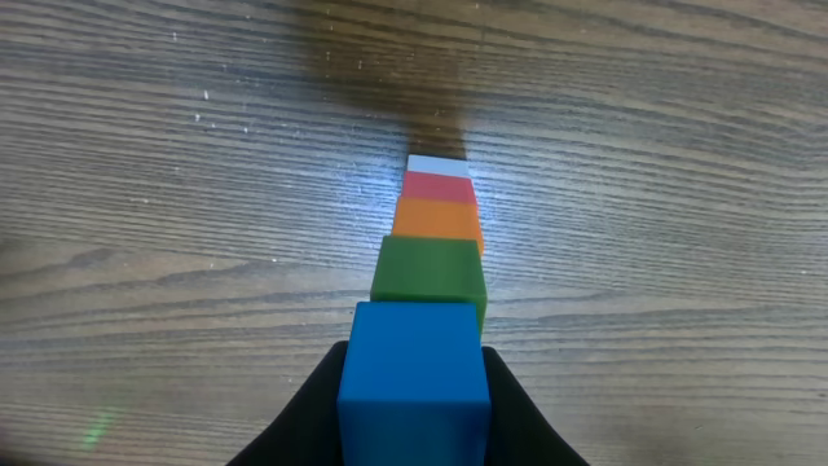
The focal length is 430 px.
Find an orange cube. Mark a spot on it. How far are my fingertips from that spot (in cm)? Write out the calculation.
Where the fingertips would meet: at (413, 367), depth: about 9.9 cm
Orange cube: at (427, 219), depth: about 12.3 cm
Forward = object depth - fingertip depth = 12.3 - 9.9 = 2.4 cm
Right of the fingertips: about 0.4 cm
Down from the fingertips: about -3.6 cm
Total distance = sqrt(forward^2 + right^2 + down^2) = sqrt(2.4^2 + 0.4^2 + (-3.6)^2) = 4.3 cm
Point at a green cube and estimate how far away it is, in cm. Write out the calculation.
Pixel: (430, 267)
Edge pixels: (378, 262), (485, 288)
Span in pixels = sqrt((485 - 378)^2 + (288 - 262)^2) = 110 px
True span: about 2.6 cm
Depth = focal length * true span / span in pixels = 430 * 2.6 / 110 = 10.2 cm
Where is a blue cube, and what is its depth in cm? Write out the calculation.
Pixel: (412, 403)
Edge pixels: (340, 383), (487, 383)
Span in pixels = 487 - 340 = 147 px
True span: about 2.5 cm
Depth = focal length * true span / span in pixels = 430 * 2.5 / 147 = 7.3 cm
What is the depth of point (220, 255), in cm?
20.9
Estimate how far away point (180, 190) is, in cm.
19.3
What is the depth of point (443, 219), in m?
0.123
